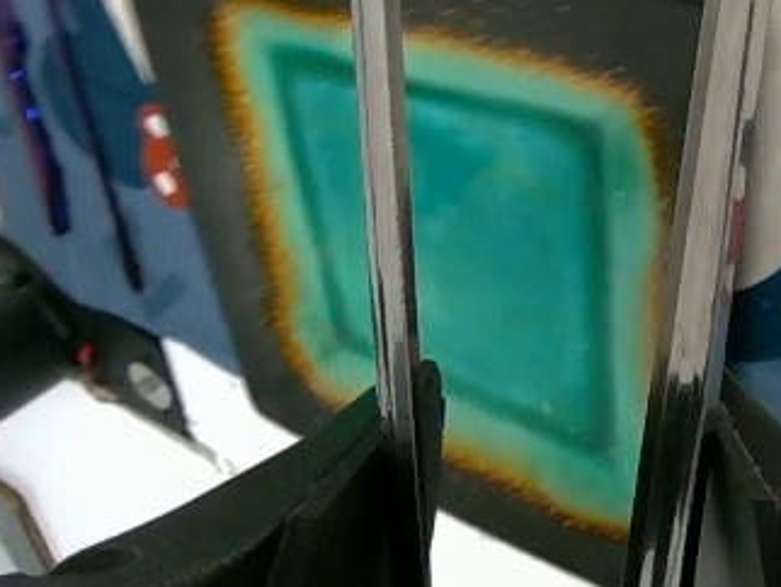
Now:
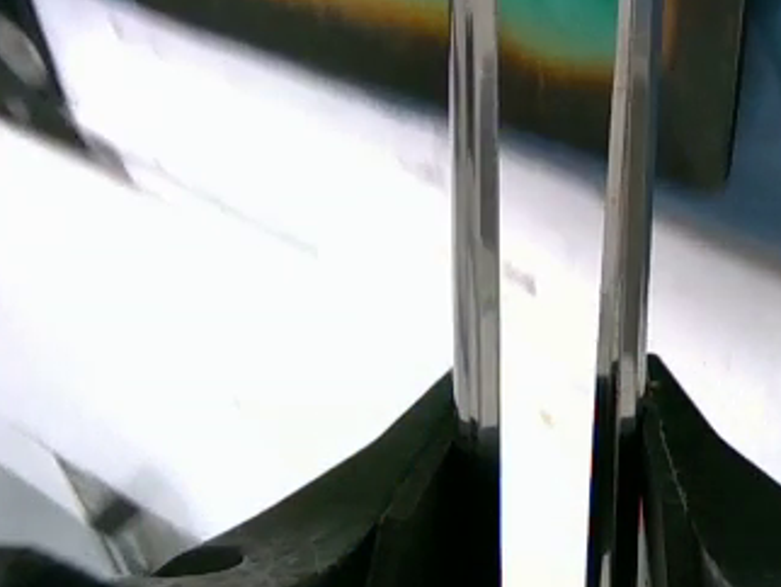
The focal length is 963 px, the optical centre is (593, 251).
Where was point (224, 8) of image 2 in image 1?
[320, 420]
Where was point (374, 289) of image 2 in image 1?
out of view
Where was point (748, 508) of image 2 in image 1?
on the gripper
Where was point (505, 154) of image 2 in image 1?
hidden
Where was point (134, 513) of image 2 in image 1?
out of view
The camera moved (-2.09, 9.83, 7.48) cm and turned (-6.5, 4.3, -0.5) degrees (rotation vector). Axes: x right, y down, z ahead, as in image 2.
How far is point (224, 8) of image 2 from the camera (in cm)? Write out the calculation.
Same point in image 1: (320, 420)
Lens distortion: small
Corrected for the turn = (320, 420) rotated by (6.5, -4.3, 0.5) degrees = (243, 309)
Parallax in y = 309 - 8 = 301 px
Pixels from centre = 309 - 251 = 58 px
Depth = (focal length * move down - pixels from centre * move ahead) / parallax = (963 * 9.83 - 58 * 7.48) / 301 = (9466.29 - 433.84) / 301 = 9032.45 / 301 = 30.0 cm
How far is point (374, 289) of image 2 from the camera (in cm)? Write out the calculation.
Same point in image 1: out of view, so can't triangulate
Depth: about 39.1 cm
